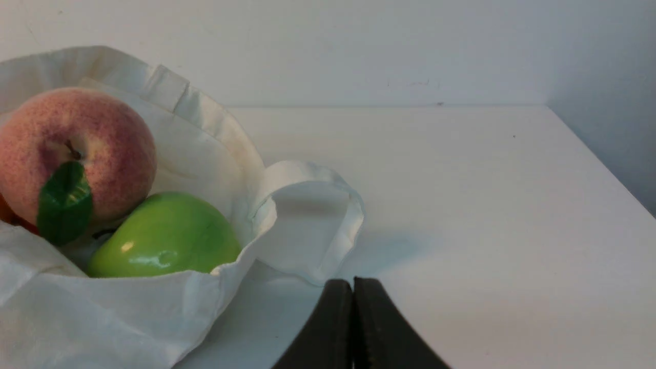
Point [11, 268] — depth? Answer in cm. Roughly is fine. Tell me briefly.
Estimated at 18 centimeters.
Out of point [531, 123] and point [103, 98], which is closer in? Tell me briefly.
Point [103, 98] is closest.
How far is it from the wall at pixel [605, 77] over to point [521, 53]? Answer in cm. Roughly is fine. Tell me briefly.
They're about 12 centimeters apart.
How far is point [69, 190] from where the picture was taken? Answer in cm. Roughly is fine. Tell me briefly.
Depth: 23 centimeters.
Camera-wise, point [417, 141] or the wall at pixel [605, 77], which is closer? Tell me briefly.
Point [417, 141] is closer to the camera.
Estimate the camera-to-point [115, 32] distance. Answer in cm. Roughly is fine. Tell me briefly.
Point [115, 32] sits about 53 centimeters away.
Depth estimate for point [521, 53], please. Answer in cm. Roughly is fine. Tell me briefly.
Around 57 centimeters.
